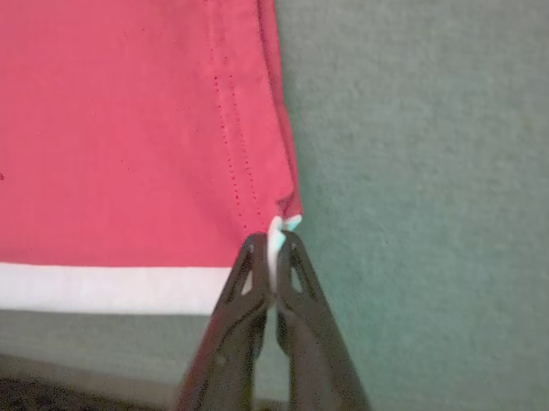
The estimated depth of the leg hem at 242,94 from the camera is 13.0 centimeters.
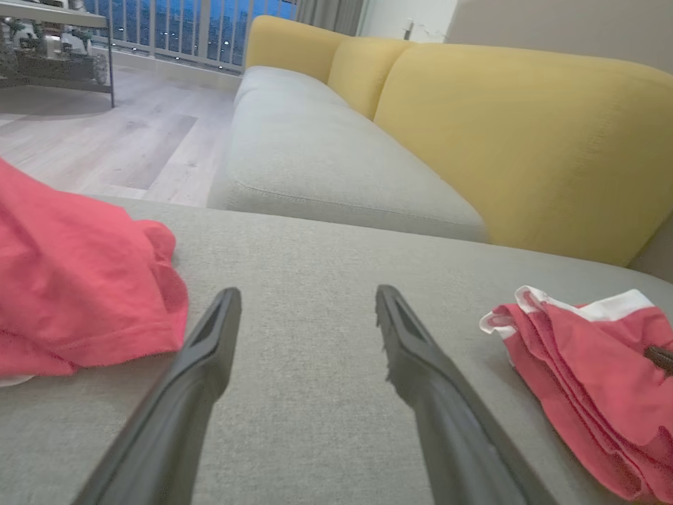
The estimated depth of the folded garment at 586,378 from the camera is 22.3 centimeters.
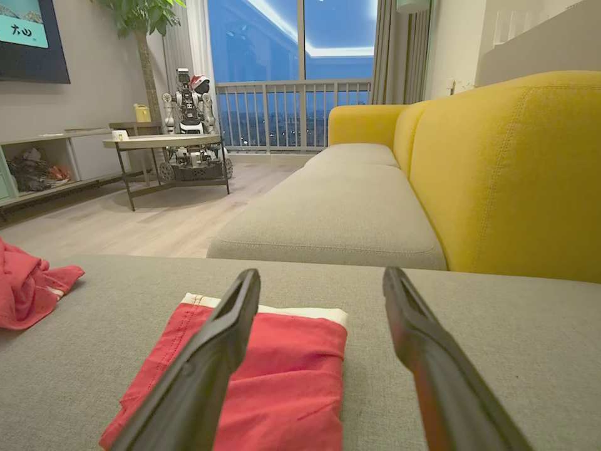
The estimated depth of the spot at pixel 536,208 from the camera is 47.2 centimeters.
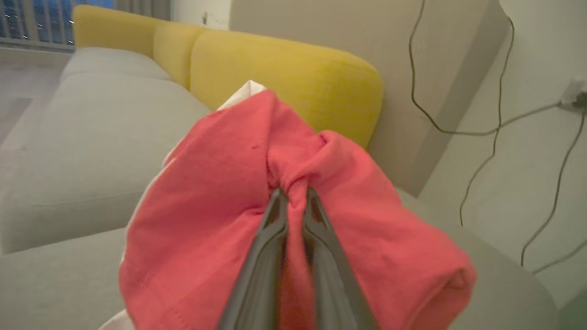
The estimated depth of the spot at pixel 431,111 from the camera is 59.6 centimeters.
